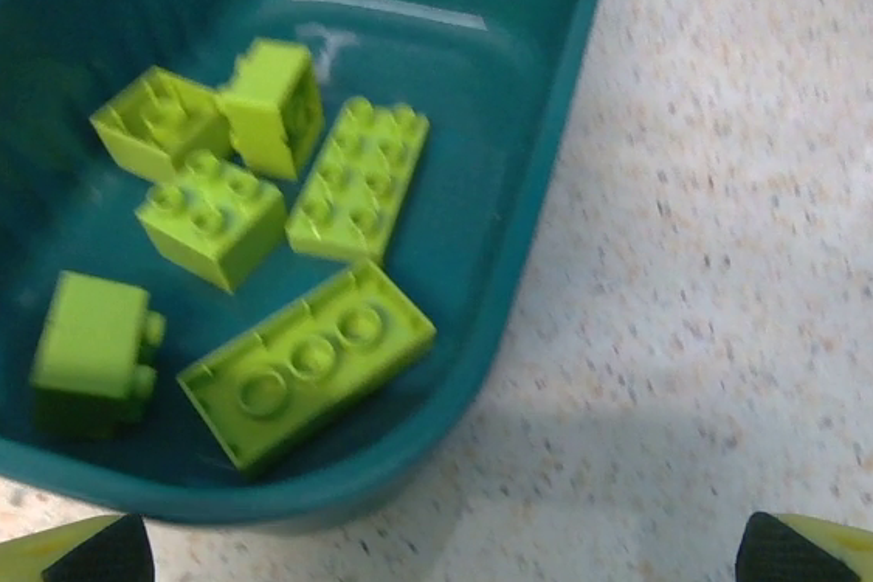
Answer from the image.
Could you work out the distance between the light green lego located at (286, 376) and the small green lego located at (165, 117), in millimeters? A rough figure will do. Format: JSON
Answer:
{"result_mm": 103}
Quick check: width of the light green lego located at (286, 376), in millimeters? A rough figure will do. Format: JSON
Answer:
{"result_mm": 32}
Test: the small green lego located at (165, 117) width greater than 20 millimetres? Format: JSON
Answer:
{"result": true}
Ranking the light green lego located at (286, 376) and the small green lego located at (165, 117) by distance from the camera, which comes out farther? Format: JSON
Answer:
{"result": "small green lego"}
